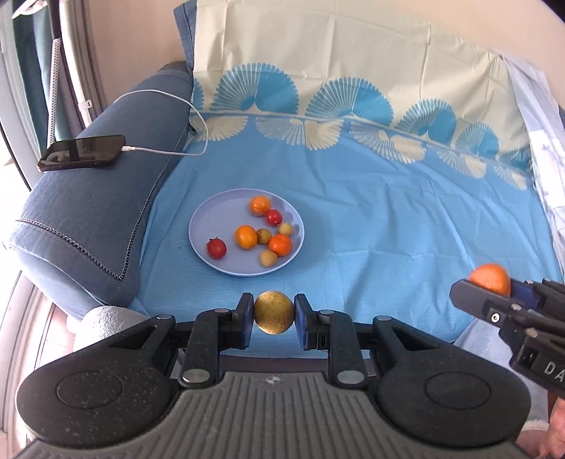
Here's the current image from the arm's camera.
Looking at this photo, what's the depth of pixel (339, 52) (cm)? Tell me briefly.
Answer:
Measured from the camera, pixel (339, 52) is 61.2 centimeters away.
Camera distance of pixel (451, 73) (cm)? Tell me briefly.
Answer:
The distance from the camera to pixel (451, 73) is 60.1 centimeters.
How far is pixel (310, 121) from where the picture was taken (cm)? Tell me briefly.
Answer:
The depth of pixel (310, 121) is 72.5 centimeters.
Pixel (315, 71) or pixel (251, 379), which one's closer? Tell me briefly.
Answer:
Measured from the camera, the closer of pixel (251, 379) and pixel (315, 71) is pixel (251, 379).
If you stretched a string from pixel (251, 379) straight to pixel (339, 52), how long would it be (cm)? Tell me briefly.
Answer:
The estimated distance from pixel (339, 52) to pixel (251, 379) is 81.7 centimeters.
